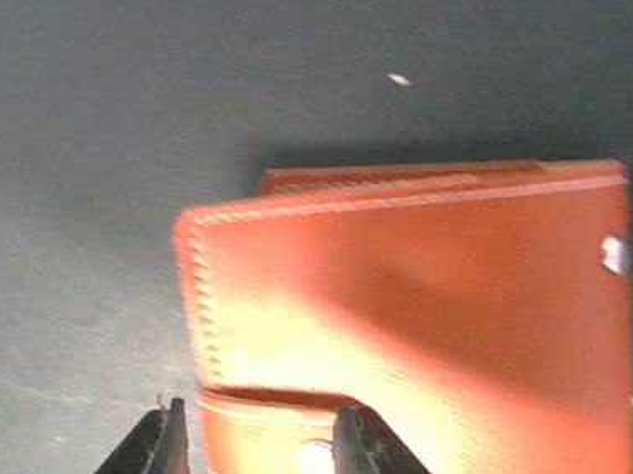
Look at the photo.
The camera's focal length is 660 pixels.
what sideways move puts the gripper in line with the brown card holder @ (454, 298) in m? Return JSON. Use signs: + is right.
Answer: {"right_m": 0.035}
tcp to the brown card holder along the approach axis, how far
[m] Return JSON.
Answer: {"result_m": 0.027}
